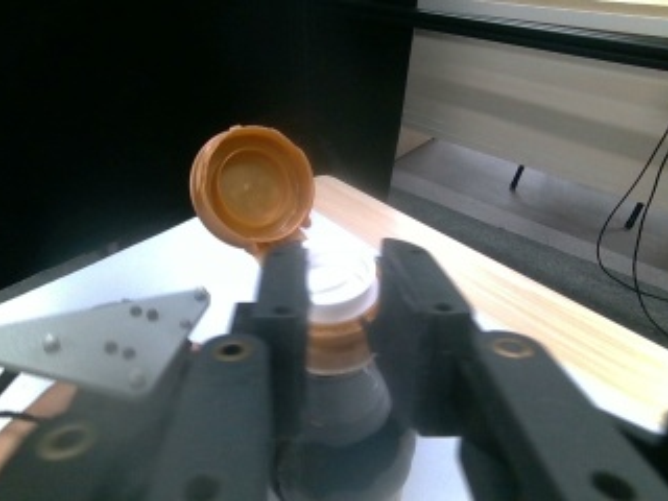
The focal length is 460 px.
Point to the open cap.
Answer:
(251, 188)

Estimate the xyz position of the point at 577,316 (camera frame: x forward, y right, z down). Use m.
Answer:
(0.455, 0.234, 0.064)

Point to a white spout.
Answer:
(341,278)

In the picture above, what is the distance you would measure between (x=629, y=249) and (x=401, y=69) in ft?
3.13

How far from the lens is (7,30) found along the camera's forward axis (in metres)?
0.77

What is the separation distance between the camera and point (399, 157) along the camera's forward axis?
2.08 m

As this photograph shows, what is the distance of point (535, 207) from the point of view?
1734 mm

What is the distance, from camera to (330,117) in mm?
1280

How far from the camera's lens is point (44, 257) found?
1.05 meters

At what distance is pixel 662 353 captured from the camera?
0.42 metres

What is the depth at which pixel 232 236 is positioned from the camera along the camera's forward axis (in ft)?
0.52

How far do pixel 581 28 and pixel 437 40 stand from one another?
0.61m

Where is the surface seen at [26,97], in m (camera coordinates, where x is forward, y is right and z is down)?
(0.835, -0.598, -0.299)

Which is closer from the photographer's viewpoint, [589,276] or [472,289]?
[472,289]

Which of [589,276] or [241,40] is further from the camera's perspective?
[589,276]

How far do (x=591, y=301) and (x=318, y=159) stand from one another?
92.5 centimetres

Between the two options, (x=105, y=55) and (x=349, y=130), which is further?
(x=349, y=130)

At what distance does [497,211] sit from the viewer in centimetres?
173.3

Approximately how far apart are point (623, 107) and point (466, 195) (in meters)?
0.66
